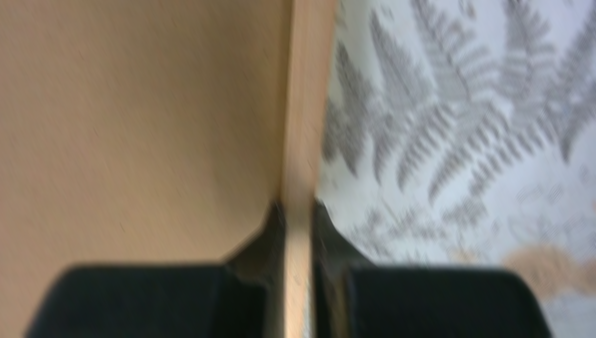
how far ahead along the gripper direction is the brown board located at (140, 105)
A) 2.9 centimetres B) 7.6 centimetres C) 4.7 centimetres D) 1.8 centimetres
A) 2.9 centimetres
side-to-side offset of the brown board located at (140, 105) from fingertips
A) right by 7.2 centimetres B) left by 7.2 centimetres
B) left by 7.2 centimetres
